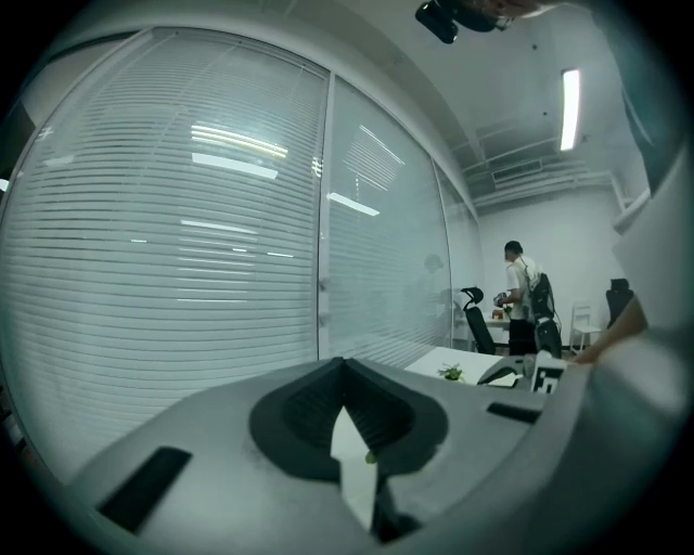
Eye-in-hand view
the surface at (396, 289) depth from viewpoint: 67.1 centimeters
the surface at (257, 213) distance from viewpoint: 37.3 centimeters
depth diff the surface at (467, 257) - the surface at (385, 182): 86.7 centimeters
farther target (the surface at (461, 286), the surface at (205, 213)): The surface at (461, 286)
distance from camera to the surface at (218, 279): 31.5 centimeters
straight-line distance the surface at (467, 257) to the surface at (257, 213): 197.2 centimeters
Euclidean the surface at (385, 182)–the surface at (396, 289): 50.2 centimeters
